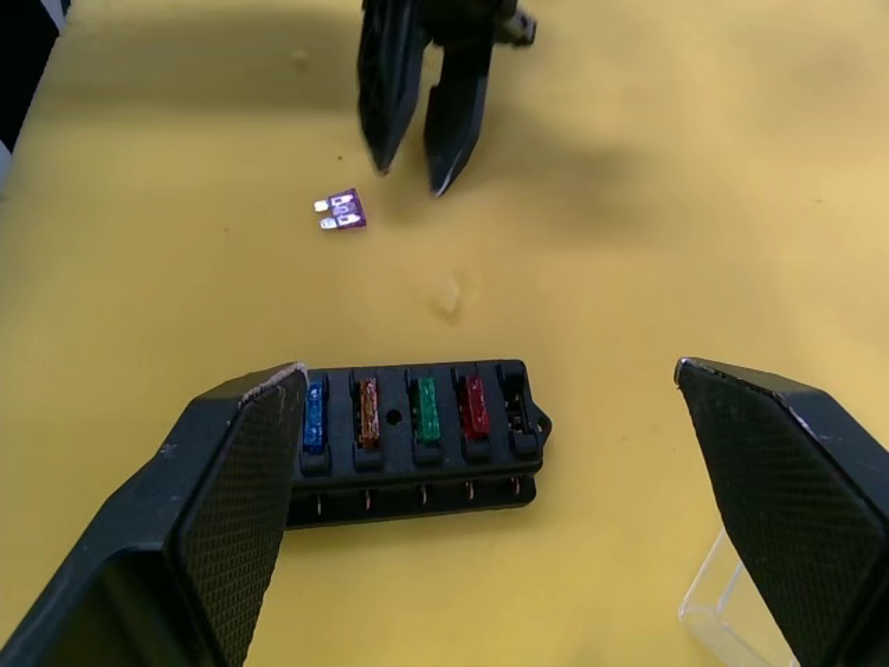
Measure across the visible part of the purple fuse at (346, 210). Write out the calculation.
True size: about 1.7 cm
Edges: (321, 219), (361, 206)
Size in the image = sqrt((361 - 321)^2 + (219 - 206)^2) = 42 px
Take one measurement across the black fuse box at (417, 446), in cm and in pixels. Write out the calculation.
True size: about 4.6 cm
Edges: (413, 366), (421, 514)
Size in the image = sqrt((421 - 413)^2 + (514 - 366)^2) = 148 px
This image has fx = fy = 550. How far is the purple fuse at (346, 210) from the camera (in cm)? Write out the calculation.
Distance = focal length * true size / size in the image = 550 * 1.7 / 42 = 22.3 cm
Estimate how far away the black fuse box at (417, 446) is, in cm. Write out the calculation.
Distance = focal length * true size / size in the image = 550 * 4.6 / 148 = 17.1 cm
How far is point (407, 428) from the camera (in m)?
0.167
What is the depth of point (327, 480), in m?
0.157
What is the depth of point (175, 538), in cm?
5.7
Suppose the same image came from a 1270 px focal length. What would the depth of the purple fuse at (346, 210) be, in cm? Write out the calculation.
Distance = focal length * true size / size in the image = 1270 * 1.7 / 42 = 51.4 cm
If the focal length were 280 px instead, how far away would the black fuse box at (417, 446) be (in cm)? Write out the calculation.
Distance = focal length * true size / size in the image = 280 * 4.6 / 148 = 8.7 cm
